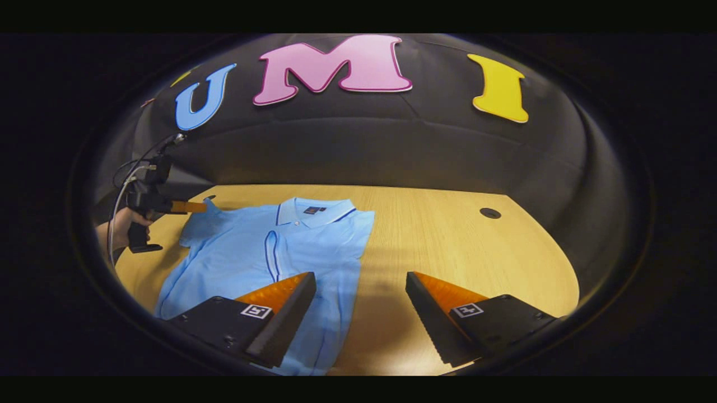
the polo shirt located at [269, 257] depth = 255 mm
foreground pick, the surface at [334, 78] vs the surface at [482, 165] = The surface at [334, 78]
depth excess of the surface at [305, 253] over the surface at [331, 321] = 111 mm
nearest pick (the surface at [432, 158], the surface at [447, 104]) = The surface at [447, 104]
